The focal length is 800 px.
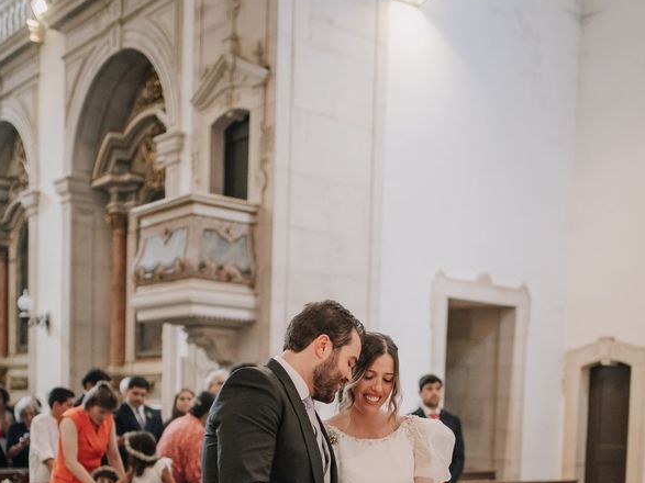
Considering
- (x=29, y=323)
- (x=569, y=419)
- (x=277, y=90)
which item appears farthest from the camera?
(x=29, y=323)

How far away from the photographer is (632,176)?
9379 mm

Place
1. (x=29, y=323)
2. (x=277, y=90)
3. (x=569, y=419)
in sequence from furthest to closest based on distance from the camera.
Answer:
(x=29, y=323) → (x=569, y=419) → (x=277, y=90)

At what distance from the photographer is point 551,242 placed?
975cm

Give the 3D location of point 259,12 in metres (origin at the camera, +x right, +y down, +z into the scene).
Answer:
(-0.59, -2.15, 7.46)

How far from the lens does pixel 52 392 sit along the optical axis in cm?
569

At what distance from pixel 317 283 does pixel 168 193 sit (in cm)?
226

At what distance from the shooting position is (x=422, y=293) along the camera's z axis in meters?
8.16

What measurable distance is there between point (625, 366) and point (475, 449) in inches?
81.2

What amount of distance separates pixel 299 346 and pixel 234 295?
5.08 meters

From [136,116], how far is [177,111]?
2.34 meters

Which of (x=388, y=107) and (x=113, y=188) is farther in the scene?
(x=113, y=188)

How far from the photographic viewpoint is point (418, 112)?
8.24m

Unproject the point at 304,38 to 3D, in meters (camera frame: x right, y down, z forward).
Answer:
(-0.16, -1.90, 7.43)

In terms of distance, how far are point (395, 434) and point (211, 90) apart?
6.04m

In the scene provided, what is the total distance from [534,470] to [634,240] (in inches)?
116

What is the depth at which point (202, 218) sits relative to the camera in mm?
7044

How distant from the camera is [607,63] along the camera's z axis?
32.1 ft

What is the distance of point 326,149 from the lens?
753 cm

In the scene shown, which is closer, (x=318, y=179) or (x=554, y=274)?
(x=318, y=179)

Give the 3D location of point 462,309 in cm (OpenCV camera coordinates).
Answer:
(170, 82, 967)

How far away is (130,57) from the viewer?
33.6 ft

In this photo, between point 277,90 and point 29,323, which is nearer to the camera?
point 277,90
